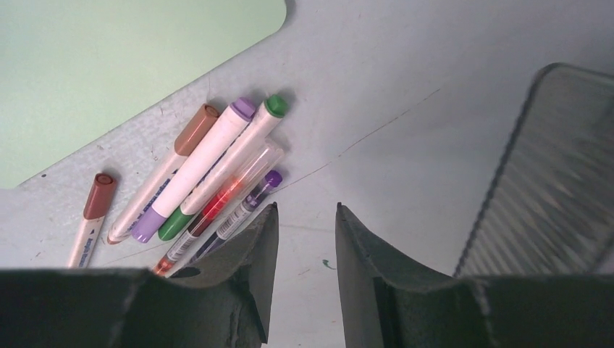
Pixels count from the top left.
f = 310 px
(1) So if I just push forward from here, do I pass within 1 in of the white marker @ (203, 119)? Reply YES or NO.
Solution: NO.
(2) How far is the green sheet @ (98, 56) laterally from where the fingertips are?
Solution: 10.5 cm left.
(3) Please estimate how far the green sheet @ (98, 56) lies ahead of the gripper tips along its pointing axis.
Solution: 6.4 cm.
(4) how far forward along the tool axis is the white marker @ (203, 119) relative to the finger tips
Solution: 4.1 cm.
